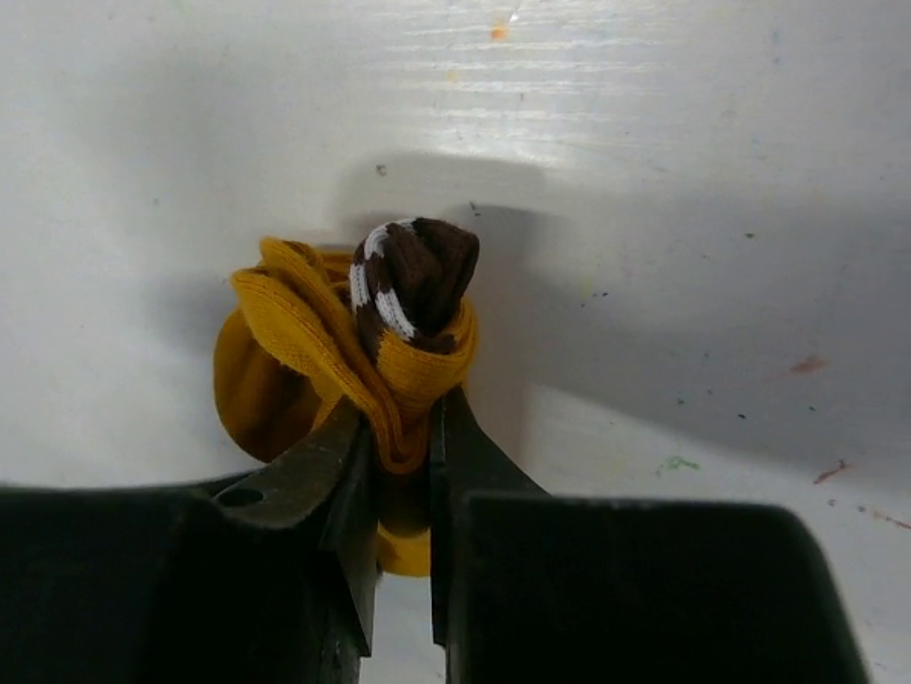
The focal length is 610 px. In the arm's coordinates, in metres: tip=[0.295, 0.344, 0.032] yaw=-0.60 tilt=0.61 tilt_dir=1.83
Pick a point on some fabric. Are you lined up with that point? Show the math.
Fabric: pixel (377, 331)
Spot straight below the gripper: (446, 349)
Gap right in the image ≈ 0.003 m
Gap up in the image ≈ 0.025 m
Image right, in the arm's axes = (cos(yaw), sin(yaw)) = (cos(-0.60), sin(-0.60)) = (0.825, -0.565)
Image up, in the arm's axes = (-sin(yaw), cos(yaw)) = (0.565, 0.825)
Move = gap right * image right + gap up * image up = 0.003 * (0.825, -0.565) + 0.025 * (0.565, 0.825) = (0.017, 0.019) m
Target = tip + move = (0.295, 0.344) + (0.017, 0.019) = (0.312, 0.363) m
Distance to move = sqrt(0.017^2 + 0.019^2) = 0.025 m
Lined up (within 0.02 m)? 0.025 >= 0.02, so no
